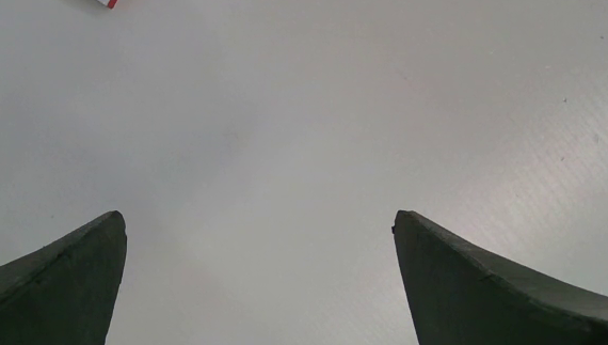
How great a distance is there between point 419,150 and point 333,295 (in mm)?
96

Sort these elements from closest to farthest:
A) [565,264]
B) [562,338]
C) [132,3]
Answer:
1. [562,338]
2. [132,3]
3. [565,264]

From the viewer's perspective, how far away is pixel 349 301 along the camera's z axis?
0.269 meters

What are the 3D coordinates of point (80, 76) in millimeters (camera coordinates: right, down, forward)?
(-128, -55, 251)

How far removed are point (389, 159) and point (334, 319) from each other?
9.8 cm

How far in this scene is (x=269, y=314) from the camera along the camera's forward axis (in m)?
0.269

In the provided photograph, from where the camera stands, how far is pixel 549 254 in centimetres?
26.9

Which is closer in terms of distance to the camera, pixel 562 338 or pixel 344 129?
pixel 562 338

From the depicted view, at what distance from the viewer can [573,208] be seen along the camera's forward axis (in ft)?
0.875

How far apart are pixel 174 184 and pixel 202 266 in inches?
1.99

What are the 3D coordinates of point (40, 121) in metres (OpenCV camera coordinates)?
(-0.153, -0.030, 0.253)

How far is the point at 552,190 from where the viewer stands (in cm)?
26.5

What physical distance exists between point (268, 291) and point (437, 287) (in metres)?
0.164

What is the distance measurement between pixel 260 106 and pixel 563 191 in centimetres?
17.4

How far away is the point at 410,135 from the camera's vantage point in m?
0.260

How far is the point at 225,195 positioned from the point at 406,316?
0.125 m

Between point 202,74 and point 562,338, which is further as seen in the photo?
point 202,74

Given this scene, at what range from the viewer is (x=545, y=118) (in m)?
0.261

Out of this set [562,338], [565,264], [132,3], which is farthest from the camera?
[565,264]

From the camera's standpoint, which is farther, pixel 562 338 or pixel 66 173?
pixel 66 173

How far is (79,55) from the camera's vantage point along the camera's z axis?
0.250m

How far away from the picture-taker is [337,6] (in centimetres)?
25.2

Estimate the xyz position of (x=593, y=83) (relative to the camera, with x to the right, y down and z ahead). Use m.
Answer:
(0.156, -0.048, 0.260)
